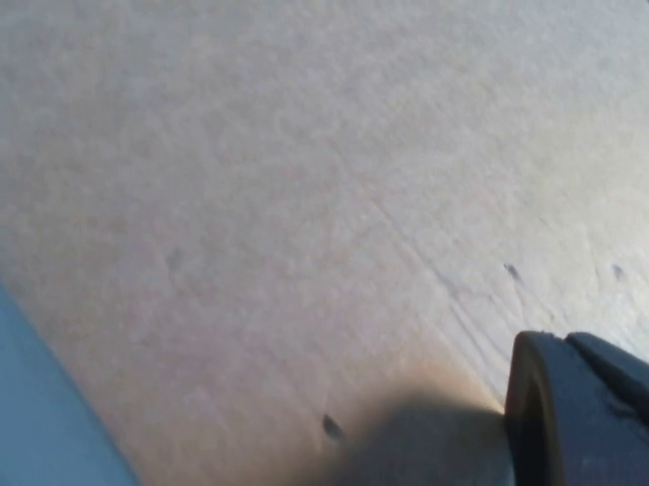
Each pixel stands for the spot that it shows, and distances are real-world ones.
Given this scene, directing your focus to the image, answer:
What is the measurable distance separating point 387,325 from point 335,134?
0.039m

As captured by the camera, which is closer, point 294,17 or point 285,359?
point 285,359

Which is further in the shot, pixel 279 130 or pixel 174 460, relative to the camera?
pixel 279 130

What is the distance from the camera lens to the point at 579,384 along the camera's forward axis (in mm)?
84

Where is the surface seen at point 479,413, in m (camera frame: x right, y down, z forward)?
(0.024, 0.026, 0.098)

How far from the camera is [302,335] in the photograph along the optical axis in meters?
0.093

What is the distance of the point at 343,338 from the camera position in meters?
0.095

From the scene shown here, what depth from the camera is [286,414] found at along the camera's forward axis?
0.086 meters

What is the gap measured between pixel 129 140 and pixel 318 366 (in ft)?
0.153

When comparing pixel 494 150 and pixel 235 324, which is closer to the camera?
pixel 235 324

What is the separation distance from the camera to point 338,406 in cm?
8.9

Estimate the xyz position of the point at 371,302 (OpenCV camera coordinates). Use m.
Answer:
(0.007, 0.009, 0.100)

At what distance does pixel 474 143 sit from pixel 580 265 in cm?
3.3

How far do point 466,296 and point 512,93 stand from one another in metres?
0.061

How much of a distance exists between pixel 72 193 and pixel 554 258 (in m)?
0.088

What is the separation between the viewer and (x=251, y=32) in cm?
12.2

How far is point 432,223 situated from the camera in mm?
114

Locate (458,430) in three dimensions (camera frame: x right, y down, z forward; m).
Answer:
(0.020, 0.028, 0.095)

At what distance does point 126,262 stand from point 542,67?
0.117 meters

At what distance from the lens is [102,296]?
0.279 feet

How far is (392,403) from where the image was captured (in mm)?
93

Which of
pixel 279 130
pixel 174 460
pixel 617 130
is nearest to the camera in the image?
pixel 174 460

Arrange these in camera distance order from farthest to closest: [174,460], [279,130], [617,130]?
1. [617,130]
2. [279,130]
3. [174,460]
